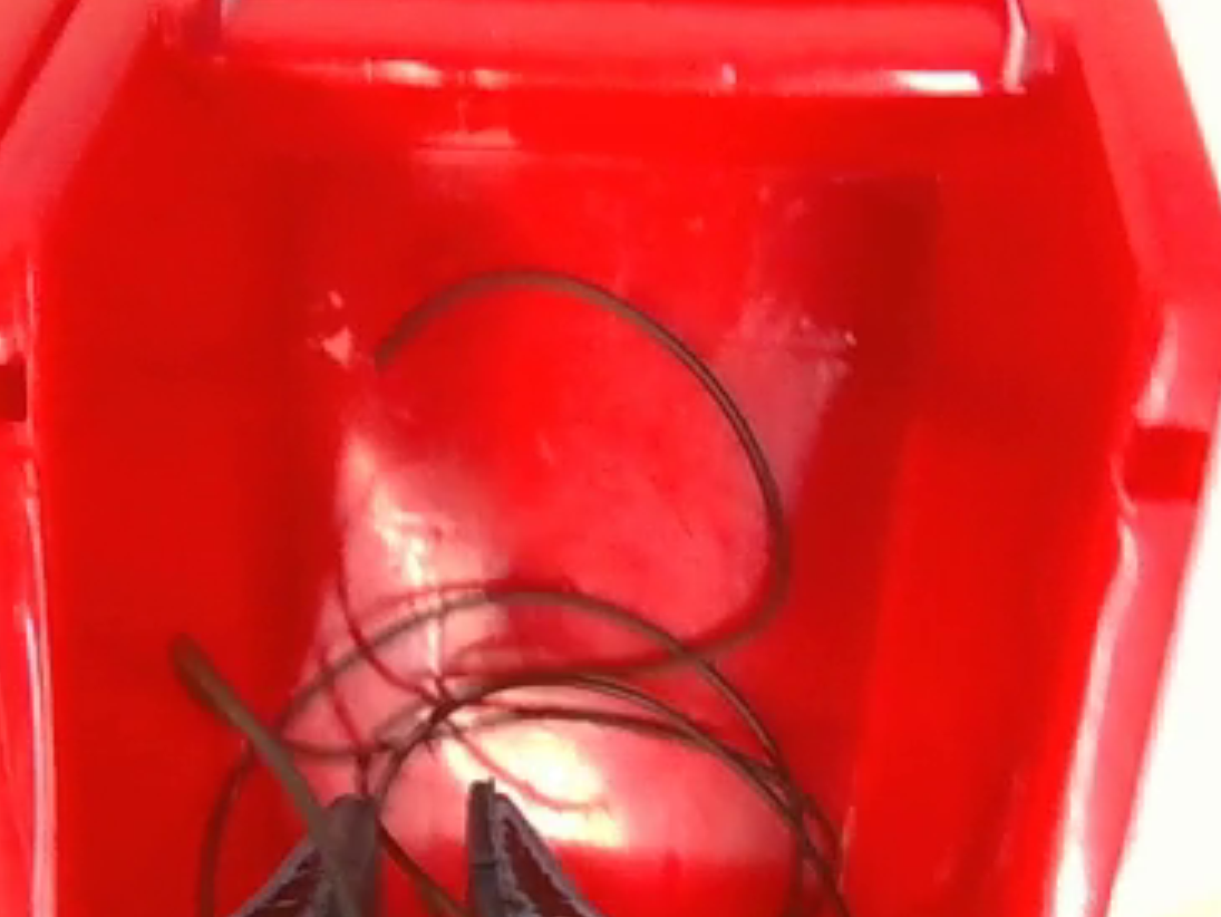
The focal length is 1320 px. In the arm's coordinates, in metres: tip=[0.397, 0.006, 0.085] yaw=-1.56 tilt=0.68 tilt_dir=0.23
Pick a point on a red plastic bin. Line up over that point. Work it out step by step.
Red plastic bin: pixel (891, 165)
Going straight down, the gripper lands at: (497, 681)
Error right in the picture: about 0.053 m
Error up in the picture: about 0.077 m
Picture right, in the arm's axes = (cos(yaw), sin(yaw)) = (cos(-1.56), sin(-1.56)) = (0.011, -1.000)
Picture up, in the arm's axes = (-sin(yaw), cos(yaw)) = (1.000, 0.011)
Move = error right * picture right + error up * picture up = 0.053 * (0.011, -1.000) + 0.077 * (1.000, 0.011) = (0.078, -0.052) m
Goal = tip + move = (0.397, 0.006) + (0.078, -0.052) = (0.475, -0.046) m
Distance to move = sqrt(0.078^2 + (-0.052)^2) = 0.094 m
Lined up to begin with (within 0.02 m)? 0.094 >= 0.02, so no
